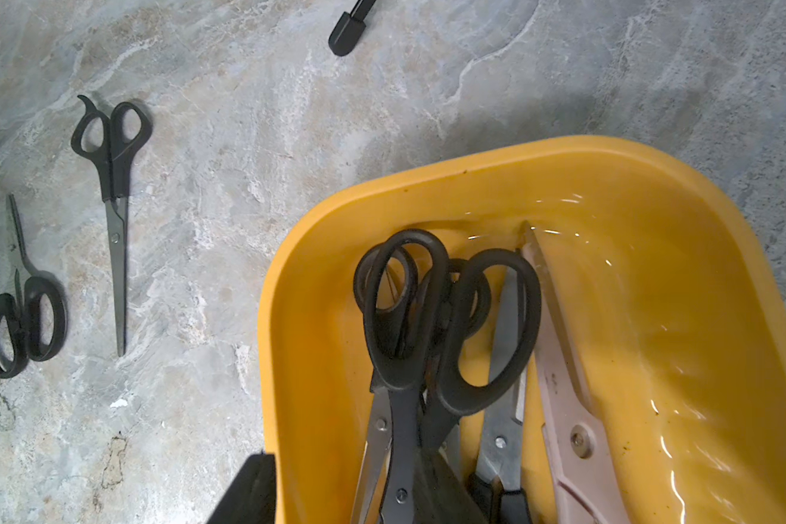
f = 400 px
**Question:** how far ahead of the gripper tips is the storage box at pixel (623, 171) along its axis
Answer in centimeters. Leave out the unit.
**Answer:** 7.1

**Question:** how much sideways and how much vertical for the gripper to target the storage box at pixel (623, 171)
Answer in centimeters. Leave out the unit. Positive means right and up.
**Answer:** [9.6, 4.8]

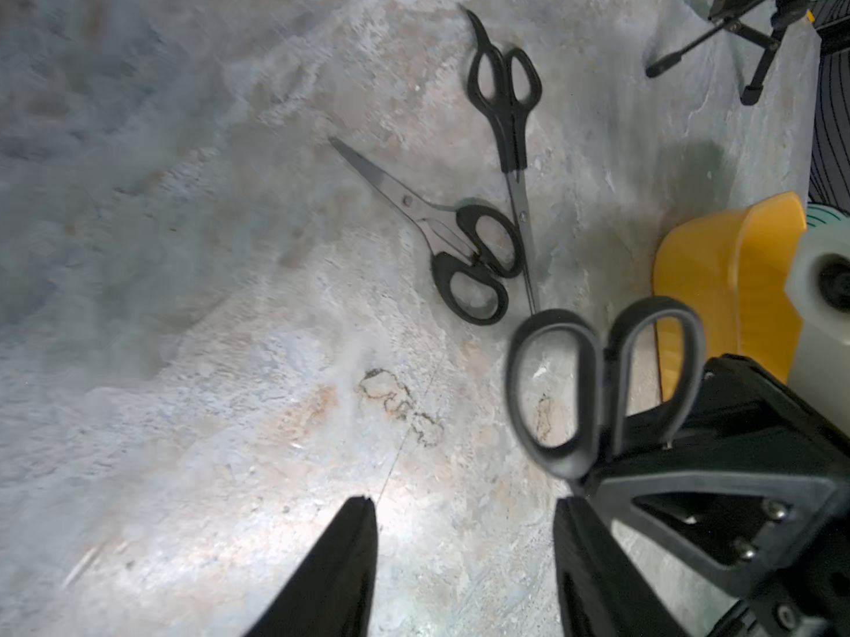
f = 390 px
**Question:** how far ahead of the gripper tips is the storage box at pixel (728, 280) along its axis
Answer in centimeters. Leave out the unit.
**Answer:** 18.1

